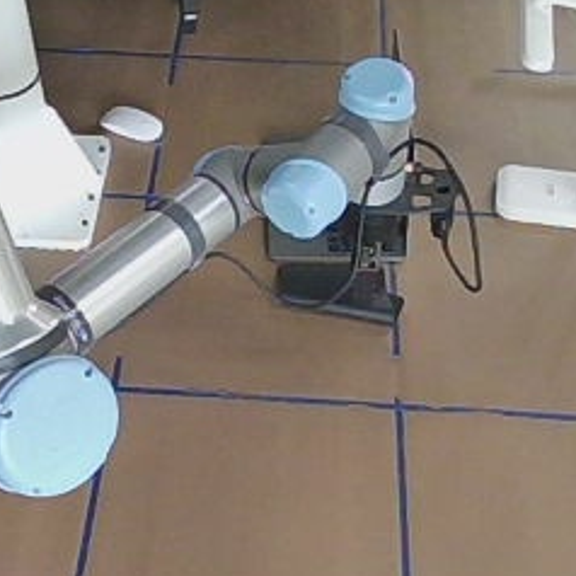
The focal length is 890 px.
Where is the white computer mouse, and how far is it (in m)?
(131, 122), 1.567 m
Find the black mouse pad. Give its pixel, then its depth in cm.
(366, 294), 109.9 cm
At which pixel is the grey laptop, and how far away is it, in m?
(371, 228), 1.043 m
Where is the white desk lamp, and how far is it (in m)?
(519, 192), 1.455 m
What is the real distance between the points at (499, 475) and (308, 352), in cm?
32.0
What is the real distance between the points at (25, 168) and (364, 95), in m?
0.661
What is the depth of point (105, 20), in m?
1.779
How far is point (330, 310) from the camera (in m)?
1.329
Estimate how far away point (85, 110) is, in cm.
161.4
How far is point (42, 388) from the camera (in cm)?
67.6
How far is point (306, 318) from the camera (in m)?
1.331
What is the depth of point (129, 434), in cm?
121.2
